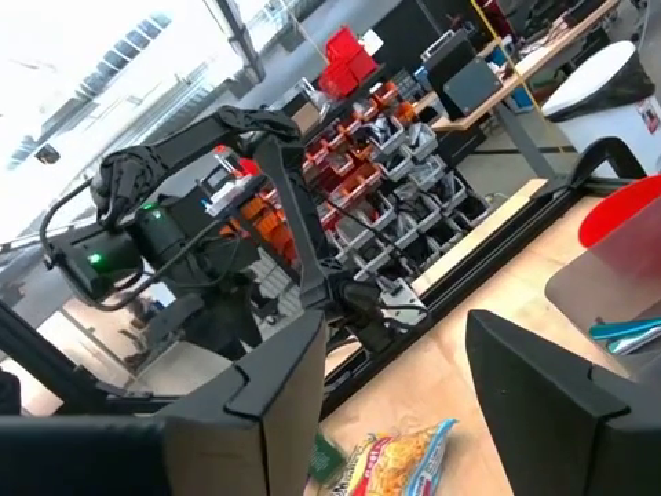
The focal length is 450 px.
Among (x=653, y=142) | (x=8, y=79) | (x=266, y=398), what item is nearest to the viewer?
(x=266, y=398)

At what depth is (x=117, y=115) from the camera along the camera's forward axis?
4232 millimetres

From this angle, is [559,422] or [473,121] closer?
[559,422]

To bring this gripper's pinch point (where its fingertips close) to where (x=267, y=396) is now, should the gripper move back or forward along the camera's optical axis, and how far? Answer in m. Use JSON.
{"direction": "back", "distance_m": 0.045}

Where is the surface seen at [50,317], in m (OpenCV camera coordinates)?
(-2.807, 0.699, 4.569)

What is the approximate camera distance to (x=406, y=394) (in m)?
0.56

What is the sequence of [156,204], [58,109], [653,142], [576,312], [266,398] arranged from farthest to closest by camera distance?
[58,109]
[653,142]
[156,204]
[576,312]
[266,398]

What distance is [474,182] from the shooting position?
3.81 metres

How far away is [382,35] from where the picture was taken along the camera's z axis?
462.7 cm

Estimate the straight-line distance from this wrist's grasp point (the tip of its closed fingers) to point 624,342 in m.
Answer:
0.35

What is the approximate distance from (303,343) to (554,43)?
8.068 ft

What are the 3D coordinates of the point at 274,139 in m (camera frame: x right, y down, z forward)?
(-0.081, -0.159, 0.658)

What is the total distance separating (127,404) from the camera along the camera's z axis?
25.01 inches

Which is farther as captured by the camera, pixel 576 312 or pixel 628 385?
pixel 576 312

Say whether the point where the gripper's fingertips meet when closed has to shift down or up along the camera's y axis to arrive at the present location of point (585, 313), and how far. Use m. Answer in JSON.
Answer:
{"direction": "down", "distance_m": 0.040}

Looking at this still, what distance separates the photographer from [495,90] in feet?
6.95

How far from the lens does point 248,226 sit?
2.63m

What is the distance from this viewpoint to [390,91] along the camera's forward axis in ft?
7.16

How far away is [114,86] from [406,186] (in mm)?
3066

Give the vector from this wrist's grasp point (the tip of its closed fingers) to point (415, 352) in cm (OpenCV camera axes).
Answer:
(10.5, 12.8, 51.7)

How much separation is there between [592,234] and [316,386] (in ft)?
1.56

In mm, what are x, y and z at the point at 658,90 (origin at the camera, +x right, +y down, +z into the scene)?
(2060, -989, 2665)

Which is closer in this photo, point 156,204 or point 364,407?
point 156,204

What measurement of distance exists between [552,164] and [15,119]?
13.625ft

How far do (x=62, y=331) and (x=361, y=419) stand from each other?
192.55 inches

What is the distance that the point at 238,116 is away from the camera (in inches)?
25.53

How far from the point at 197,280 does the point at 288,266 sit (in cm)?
219.3
